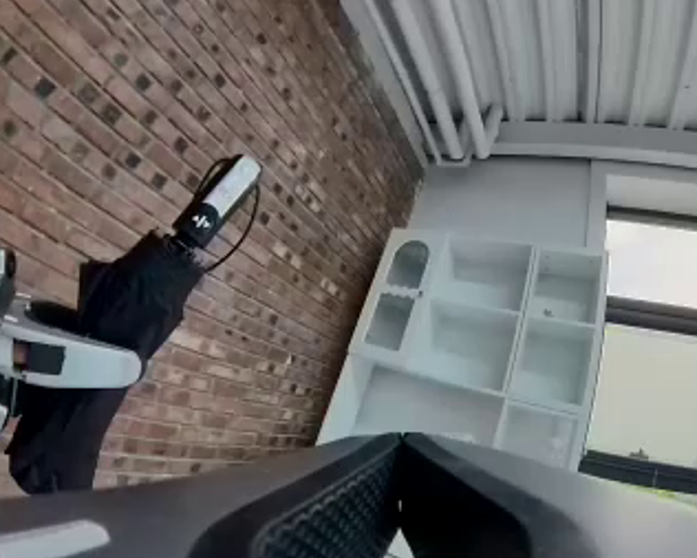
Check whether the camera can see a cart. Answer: No
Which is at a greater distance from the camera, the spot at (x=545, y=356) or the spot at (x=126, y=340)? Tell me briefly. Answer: The farther one is the spot at (x=545, y=356).
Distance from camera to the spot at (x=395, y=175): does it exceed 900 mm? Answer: Yes
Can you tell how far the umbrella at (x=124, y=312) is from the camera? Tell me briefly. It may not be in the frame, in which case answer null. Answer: Estimated at 226 mm.
